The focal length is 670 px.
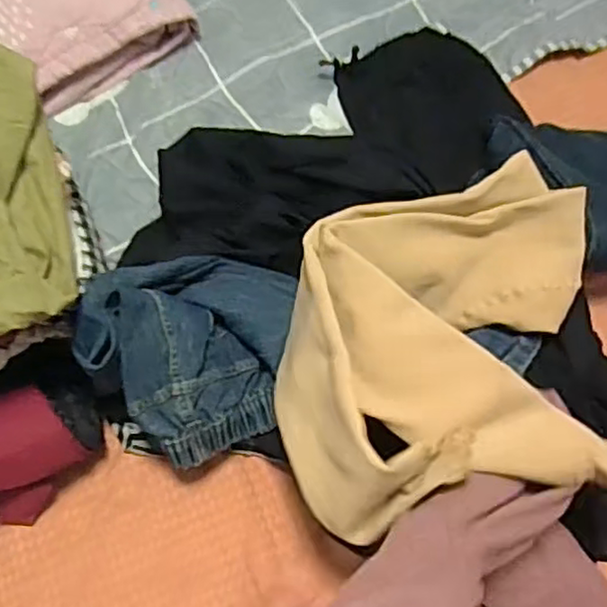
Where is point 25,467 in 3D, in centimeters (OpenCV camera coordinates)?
(-29.1, 17.3, 66.6)

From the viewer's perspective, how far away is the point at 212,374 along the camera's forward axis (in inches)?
28.13

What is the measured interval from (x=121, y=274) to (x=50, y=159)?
137 millimetres

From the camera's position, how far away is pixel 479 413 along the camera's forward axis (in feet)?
1.98

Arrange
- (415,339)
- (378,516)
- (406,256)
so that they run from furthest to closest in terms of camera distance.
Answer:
(406,256) → (415,339) → (378,516)

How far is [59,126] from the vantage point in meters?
0.94

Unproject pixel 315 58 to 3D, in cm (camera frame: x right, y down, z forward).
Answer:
(1.4, -37.0, 103.3)

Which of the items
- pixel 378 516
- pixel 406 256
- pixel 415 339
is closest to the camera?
pixel 378 516

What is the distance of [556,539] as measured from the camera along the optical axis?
0.70 metres

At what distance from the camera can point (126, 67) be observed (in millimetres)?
966

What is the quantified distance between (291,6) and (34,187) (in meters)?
0.62

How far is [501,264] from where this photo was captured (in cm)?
72.1

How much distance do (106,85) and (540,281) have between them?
0.65m

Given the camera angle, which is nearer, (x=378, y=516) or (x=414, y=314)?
(x=378, y=516)

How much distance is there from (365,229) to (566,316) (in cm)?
22.6

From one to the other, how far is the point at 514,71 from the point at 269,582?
2.559 feet

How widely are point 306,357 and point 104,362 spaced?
20.5 cm

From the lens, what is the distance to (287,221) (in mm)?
800

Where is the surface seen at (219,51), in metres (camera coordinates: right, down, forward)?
(-0.131, -0.382, 1.019)

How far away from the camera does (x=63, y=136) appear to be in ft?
3.08

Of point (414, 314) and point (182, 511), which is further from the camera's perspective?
point (182, 511)

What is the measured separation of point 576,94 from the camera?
103.6 centimetres

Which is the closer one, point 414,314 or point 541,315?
point 414,314
